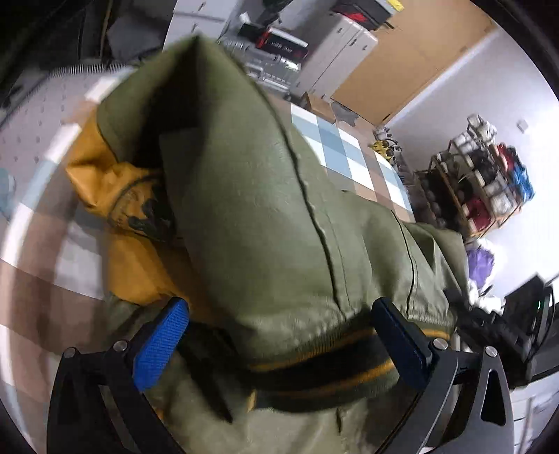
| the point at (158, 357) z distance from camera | 6.5 cm |
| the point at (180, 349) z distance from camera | 11.2 cm |
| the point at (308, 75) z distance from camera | 95.4 cm |
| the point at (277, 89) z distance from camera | 88.0 cm |
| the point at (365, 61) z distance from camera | 116.1 cm |
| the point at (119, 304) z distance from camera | 10.2 cm |
